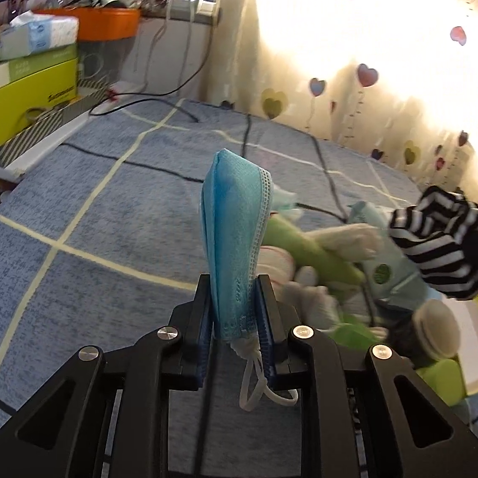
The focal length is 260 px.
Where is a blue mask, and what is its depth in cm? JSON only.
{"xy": [236, 195], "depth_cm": 11.1}
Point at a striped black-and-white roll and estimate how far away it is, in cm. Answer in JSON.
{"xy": [431, 229], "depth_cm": 12.0}
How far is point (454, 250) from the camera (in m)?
0.098
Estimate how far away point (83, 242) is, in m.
0.220
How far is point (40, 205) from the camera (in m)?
0.232
